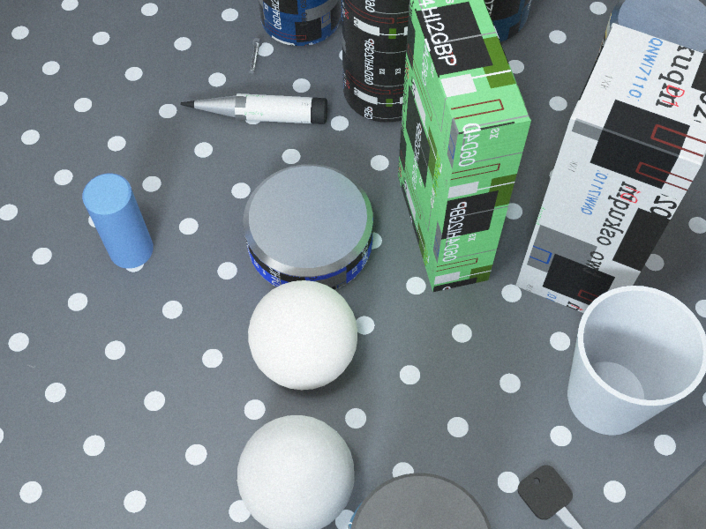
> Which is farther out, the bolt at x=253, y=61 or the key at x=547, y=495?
The bolt is more distant.
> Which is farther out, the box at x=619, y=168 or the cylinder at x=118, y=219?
The cylinder is more distant.
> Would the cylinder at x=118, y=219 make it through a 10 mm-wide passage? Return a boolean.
False
